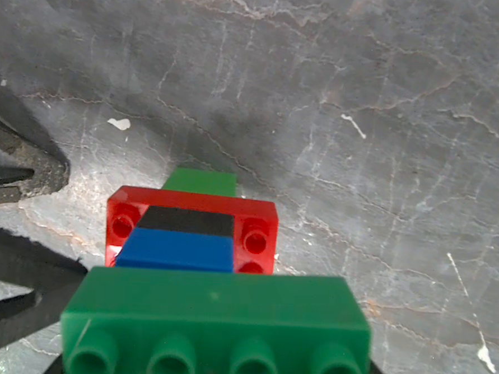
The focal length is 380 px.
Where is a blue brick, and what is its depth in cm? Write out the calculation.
Location: (167, 249)
Endpoints: (123, 247), (233, 252)
Size in pixels = √((233 - 123)² + (252 - 247)²) = 110 px
Physical size ≈ 3.1 cm
Distance from the camera = focal length · physical size / size in pixels = 380 · 3.1 / 110 = 10.7 cm
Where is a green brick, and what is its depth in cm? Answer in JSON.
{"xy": [212, 364], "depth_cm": 7.7}
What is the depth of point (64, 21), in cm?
18.7
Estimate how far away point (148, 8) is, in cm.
18.2
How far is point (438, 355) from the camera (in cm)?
19.8
